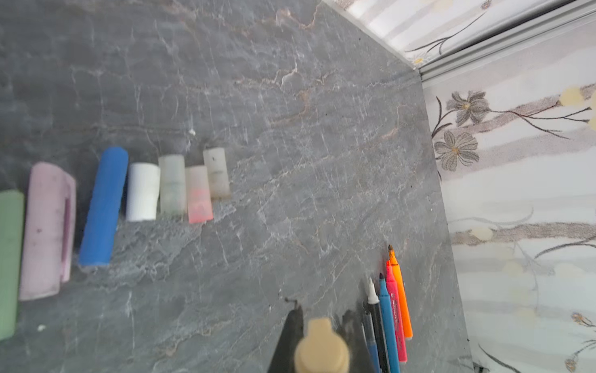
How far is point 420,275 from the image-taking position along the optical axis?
0.462 m

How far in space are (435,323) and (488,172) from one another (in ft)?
1.218

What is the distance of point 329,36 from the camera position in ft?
1.181

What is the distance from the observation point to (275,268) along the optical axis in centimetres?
24.5

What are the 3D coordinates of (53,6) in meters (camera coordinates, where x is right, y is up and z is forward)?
(-0.136, 0.095, 0.160)

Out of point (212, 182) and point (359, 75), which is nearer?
point (212, 182)

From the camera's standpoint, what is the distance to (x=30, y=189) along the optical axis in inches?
5.60

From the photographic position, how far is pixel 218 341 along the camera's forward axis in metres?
0.202

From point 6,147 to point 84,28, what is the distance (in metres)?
0.076

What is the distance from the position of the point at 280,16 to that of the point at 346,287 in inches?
11.60

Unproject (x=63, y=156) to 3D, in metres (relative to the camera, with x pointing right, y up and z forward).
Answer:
(-0.124, 0.016, 0.157)

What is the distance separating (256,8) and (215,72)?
93 millimetres

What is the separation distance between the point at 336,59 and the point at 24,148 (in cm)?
32.3

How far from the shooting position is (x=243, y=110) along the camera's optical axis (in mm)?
242

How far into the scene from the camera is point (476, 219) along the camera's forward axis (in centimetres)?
64.9

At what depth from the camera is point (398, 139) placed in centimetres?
47.6

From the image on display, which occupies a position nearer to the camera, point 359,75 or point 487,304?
point 359,75

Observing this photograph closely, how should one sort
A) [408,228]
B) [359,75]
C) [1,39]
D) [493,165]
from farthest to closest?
1. [493,165]
2. [408,228]
3. [359,75]
4. [1,39]

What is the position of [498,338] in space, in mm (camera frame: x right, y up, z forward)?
(491, -346, 637)

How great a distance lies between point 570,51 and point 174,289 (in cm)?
79.2

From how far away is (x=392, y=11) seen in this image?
0.468m

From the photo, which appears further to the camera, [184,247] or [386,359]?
[386,359]

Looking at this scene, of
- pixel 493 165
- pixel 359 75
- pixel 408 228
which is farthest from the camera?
pixel 493 165
